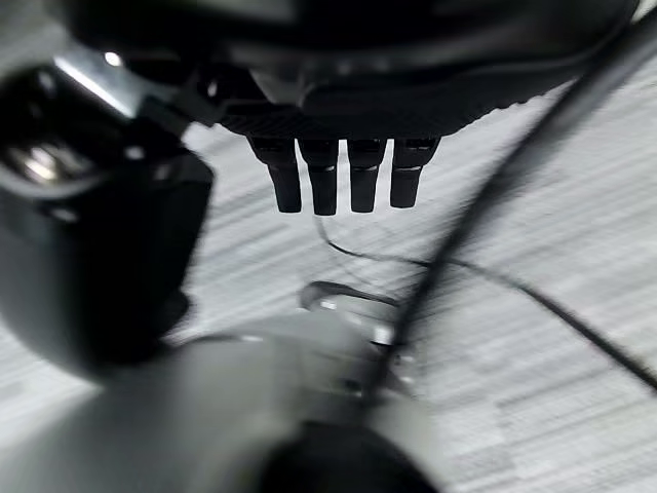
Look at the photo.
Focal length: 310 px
Q1. Does the spot at (638, 90) fall at a range of less than 100cm from the camera?
A1. Yes.

Q2. What depth does the camera see the spot at (533, 346) at? I need it in cm. No need to be exact.
A2. 58

Q3. Say how far the spot at (441, 177) is from the spot at (407, 219). I need it in cm. No need to be exact.
A3. 10

Q4. Depth reading at the spot at (407, 219)? I need it in cm. No need to be exact.
A4. 60

Q5. Is the separation between the spot at (298, 404) and the camera under 13cm?
A5. Yes.

Q6. Let me know the depth of the spot at (527, 112). I need it in cm. No need to be exact.
A6. 57

